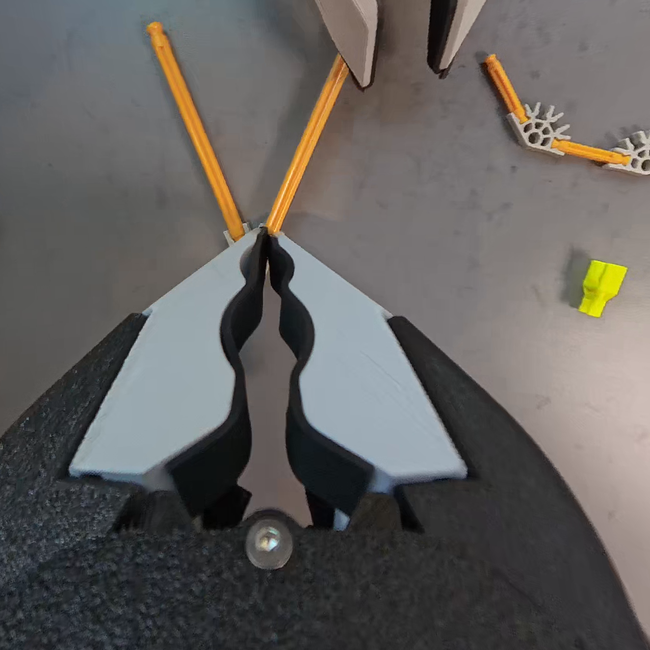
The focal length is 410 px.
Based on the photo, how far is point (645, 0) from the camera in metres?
0.139

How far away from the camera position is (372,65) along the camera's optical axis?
4.70 inches

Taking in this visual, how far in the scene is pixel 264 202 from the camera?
153 millimetres

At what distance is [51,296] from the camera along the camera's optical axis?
0.161 meters

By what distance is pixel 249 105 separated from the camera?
14.3 centimetres

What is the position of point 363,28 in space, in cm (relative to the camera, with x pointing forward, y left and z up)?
(10.5, -1.0, 8.1)

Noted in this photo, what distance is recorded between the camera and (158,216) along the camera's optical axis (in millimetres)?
153

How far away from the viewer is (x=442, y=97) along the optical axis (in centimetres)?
14.5

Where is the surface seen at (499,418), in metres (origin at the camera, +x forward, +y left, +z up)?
(0.081, -0.030, -0.016)

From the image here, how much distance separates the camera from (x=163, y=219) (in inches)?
6.05

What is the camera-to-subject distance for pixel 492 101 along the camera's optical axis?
0.480 feet

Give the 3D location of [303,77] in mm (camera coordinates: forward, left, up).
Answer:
(141, 9, 91)

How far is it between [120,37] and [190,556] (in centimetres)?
16.9
